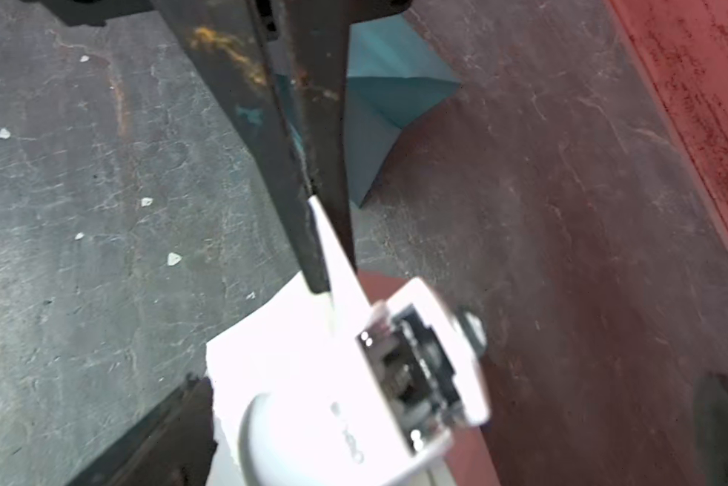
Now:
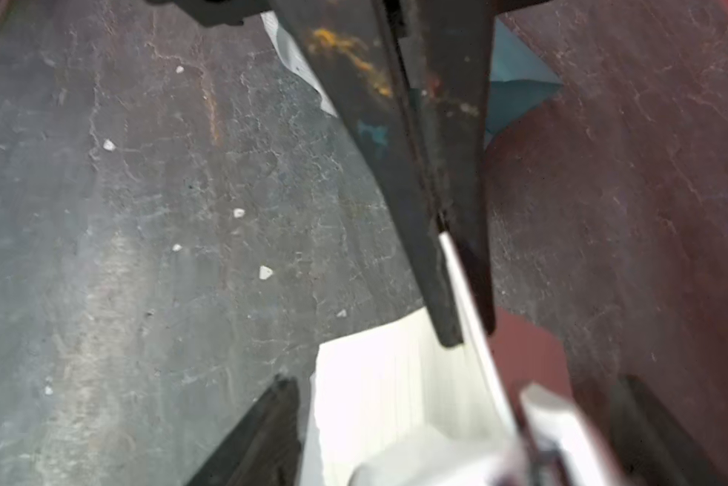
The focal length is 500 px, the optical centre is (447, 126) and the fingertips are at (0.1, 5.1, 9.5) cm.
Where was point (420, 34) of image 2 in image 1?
[289, 34]
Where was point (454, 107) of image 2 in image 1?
[318, 94]
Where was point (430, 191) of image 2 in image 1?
[299, 162]
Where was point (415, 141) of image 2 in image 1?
[286, 121]
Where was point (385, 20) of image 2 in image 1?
[258, 22]
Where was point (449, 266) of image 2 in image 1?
[318, 224]
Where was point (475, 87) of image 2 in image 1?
[336, 78]
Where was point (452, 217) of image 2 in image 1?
[318, 183]
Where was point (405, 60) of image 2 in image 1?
[274, 55]
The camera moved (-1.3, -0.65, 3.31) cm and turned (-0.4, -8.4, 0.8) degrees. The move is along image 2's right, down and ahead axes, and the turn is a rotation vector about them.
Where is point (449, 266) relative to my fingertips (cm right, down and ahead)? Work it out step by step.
Same point in image 1: (318, 224)
Lens distortion: small
Without the rotation = (318, 224) rotated by (0.4, 8.4, -0.8) degrees = (395, 219)
Shift in x = 395 - 449 = -54 px
Pixels from centre = 395 - 447 = -52 px
Depth = (focal length * move right - pixels from centre * move ahead) / shift = (500 * (-1.3) - (-52) * 3.31) / (-54) = (-650 - (-172.12)) / (-54) = -477.88 / (-54) = 8.8 cm
Right of the camera ≈ 0.0 cm
Down from the camera ≈ 2.3 cm
From the fingertips = (right, down, depth) - fingertips = (0.0, 2.3, 8.8) - (0.1, 5.1, 9.5) = (-0.1, -2.8, -0.7) cm
Between the fingers? no
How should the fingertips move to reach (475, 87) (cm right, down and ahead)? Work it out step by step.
Same point in image 1: (336, 78)
Lens distortion: small
Without the rotation = (336, 78) rotated by (0.4, 8.4, -0.8) degrees = (410, 77)
Shift in x = 410 - 475 = -65 px
Pixels from centre = 410 - 447 = -37 px
Depth = (focal length * move right - pixels from centre * move ahead) / shift = (500 * (-1.3) - (-37) * 3.31) / (-65) = (-650 - (-122.47)) / (-65) = -527.53 / (-65) = 8.1 cm
Right of the camera = (x - centre x) * depth / focal length = (475 - 447) * 8.1 / 500 = 0.5 cm
Down from the camera = (y - centre y) * depth / focal length = (87 - 126) * 8.1 / 500 = -0.6 cm
From the fingertips = (right, down, depth) - fingertips = (0.5, -0.6, 8.1) - (0.1, 5.1, 9.5) = (0.4, -5.7, -1.4) cm
Between the fingers? no
